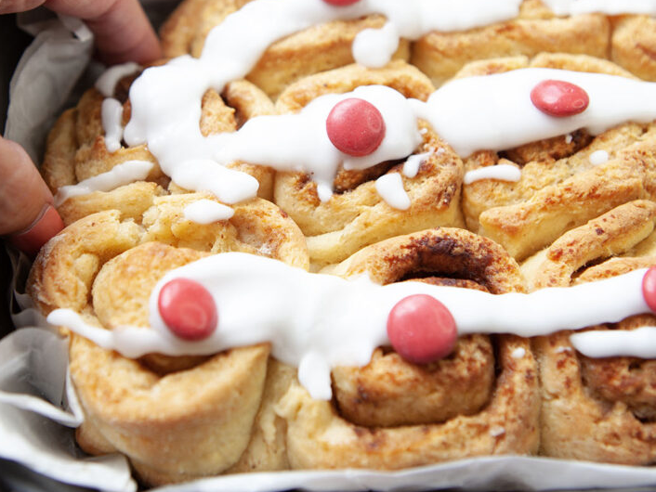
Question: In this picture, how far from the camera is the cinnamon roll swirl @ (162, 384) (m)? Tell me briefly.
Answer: I'd say 0.263 m.

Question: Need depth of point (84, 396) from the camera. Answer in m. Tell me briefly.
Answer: Estimated at 0.266 m.

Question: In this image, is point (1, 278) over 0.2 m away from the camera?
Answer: Yes.

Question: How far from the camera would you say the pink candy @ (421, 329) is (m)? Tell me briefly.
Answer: 0.262 m.

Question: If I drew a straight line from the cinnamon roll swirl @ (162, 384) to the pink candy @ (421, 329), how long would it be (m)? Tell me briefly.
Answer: Approximately 0.055 m.

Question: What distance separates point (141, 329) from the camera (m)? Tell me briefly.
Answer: Approximately 0.265 m.

